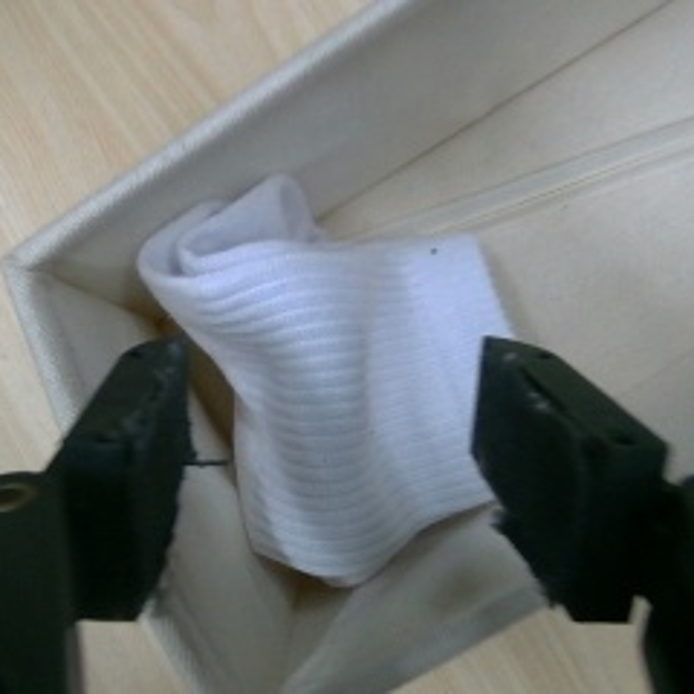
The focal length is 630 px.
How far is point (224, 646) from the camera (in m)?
0.115
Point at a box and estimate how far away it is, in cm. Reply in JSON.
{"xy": [649, 140], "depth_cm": 19.8}
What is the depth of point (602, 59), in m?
0.201
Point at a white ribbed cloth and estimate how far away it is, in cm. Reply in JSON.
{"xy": [336, 325], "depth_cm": 14.0}
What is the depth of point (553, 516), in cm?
7.7
